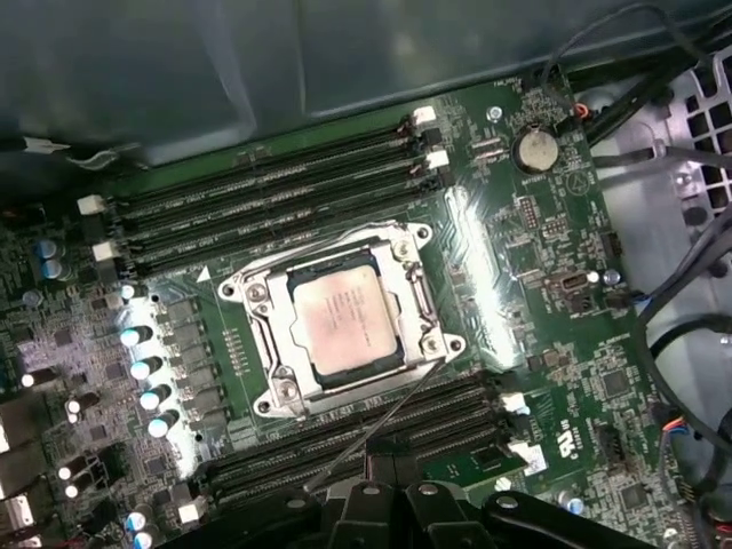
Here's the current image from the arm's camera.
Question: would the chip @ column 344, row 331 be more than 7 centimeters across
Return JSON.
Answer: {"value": false}

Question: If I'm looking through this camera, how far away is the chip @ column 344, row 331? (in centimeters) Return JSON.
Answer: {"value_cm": 20.5}

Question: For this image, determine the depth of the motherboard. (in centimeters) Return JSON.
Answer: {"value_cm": 20.6}

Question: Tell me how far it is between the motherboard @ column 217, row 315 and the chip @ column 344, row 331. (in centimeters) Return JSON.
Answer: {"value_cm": 5.8}

